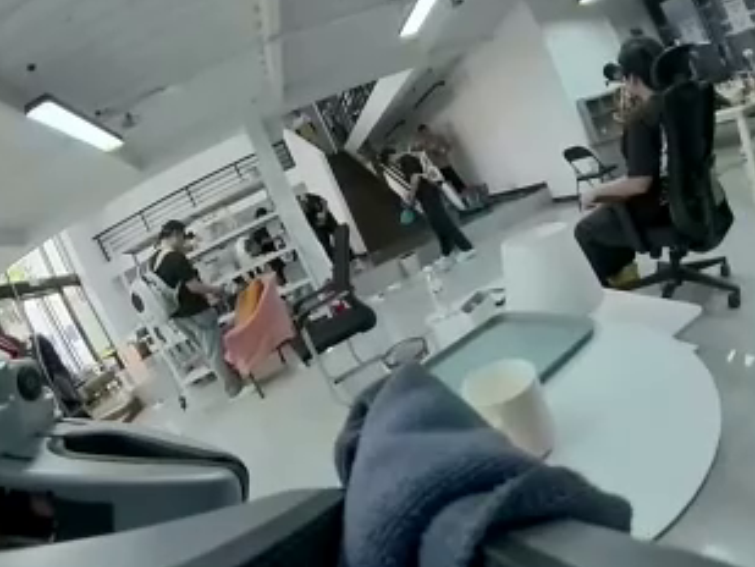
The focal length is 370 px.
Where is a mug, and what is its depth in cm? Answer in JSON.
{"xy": [504, 406], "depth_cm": 34.4}
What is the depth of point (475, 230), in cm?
458.3
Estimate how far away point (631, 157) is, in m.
1.252
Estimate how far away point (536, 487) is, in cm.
7.0
